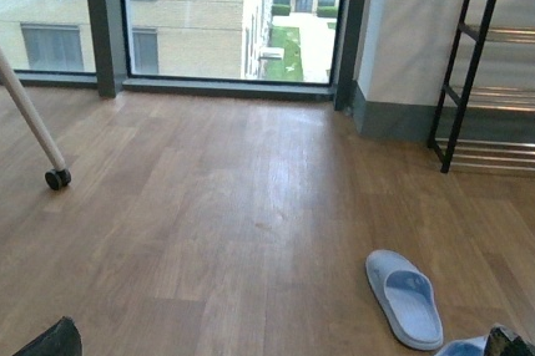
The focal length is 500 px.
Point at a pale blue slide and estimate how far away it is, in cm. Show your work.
Location: (402, 288)
Edge pixels: (383, 310), (431, 287)
Size in pixels = sqrt((431 - 383)**2 + (310 - 287)**2) = 53 px
Physical size ~ 8.9 cm
Depth = focal length * physical size / size in pixels = 500 * 8.9 / 53 = 84.0 cm
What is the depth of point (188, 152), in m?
1.360
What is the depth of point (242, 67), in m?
1.826
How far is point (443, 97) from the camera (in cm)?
139.7
